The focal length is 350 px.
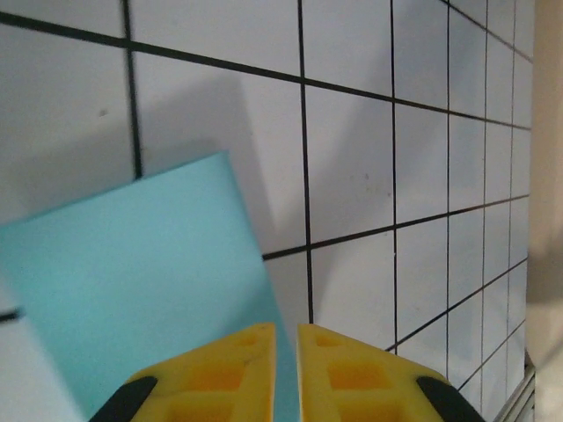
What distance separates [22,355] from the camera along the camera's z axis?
0.400 feet

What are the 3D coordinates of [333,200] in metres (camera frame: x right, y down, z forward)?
(0.035, -0.008, 0.228)

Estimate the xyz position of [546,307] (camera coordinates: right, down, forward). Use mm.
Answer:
(460, 162, 594)

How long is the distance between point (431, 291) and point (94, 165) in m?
0.31

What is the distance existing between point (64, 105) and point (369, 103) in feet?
0.63

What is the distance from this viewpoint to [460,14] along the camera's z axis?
1.127ft

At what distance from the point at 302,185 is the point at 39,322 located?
0.14m

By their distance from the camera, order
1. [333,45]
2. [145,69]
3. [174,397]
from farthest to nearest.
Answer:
[333,45], [145,69], [174,397]

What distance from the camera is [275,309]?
198mm

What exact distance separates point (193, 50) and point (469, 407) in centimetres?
16.4

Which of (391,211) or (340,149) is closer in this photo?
(340,149)

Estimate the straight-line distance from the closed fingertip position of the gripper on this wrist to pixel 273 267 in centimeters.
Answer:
10.3

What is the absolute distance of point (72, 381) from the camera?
132 mm

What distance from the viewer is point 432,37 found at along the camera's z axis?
30.7 cm

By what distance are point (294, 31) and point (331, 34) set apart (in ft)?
0.11

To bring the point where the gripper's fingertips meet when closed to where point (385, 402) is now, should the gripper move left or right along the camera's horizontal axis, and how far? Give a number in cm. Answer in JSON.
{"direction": "right", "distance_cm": 1.7}

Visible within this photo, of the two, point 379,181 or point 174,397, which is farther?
point 379,181

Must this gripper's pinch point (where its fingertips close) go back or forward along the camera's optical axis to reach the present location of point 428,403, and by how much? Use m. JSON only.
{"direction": "back", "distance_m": 0.037}

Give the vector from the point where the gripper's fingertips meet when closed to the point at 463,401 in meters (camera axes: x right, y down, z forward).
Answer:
(0.029, -0.003, -0.036)

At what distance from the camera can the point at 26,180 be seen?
120mm

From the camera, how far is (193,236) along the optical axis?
0.532 feet

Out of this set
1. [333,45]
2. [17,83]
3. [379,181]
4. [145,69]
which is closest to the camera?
[17,83]

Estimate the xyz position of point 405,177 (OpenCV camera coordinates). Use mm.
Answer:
(104, -30, 288)

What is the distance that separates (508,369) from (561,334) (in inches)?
6.46

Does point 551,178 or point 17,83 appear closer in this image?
point 17,83

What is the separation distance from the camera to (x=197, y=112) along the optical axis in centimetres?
16.2

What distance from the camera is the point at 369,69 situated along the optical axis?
24.7 centimetres
